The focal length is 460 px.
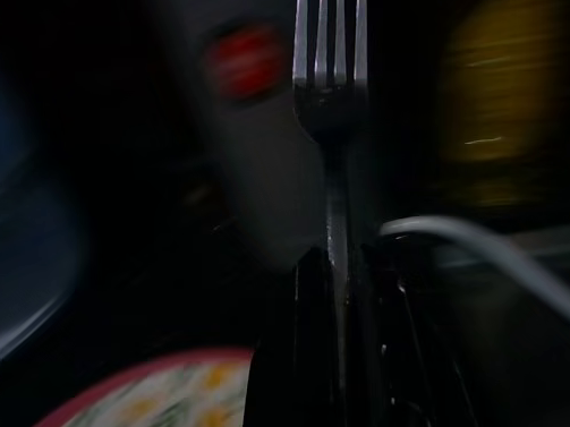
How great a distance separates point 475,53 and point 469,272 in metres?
0.156

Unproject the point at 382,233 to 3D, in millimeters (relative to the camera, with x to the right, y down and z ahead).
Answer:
(73, 15, 342)

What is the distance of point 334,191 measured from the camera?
112 millimetres

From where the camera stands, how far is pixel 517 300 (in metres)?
0.317

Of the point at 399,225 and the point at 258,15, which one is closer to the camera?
the point at 258,15

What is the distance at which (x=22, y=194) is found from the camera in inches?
13.06

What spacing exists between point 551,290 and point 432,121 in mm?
146

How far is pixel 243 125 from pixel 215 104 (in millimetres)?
19

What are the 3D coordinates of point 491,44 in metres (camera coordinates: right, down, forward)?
(0.142, -0.116, 0.305)

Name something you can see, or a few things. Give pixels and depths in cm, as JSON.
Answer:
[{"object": "fork", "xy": [330, 50], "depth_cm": 12.1}]

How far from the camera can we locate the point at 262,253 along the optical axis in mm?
335

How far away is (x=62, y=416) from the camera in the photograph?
252 mm

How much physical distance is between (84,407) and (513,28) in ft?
1.146

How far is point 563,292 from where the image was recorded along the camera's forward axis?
0.320 meters

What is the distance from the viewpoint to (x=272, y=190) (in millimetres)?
291

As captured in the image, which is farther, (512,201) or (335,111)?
(512,201)

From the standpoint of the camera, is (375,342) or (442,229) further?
(442,229)

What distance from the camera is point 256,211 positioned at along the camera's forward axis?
306mm
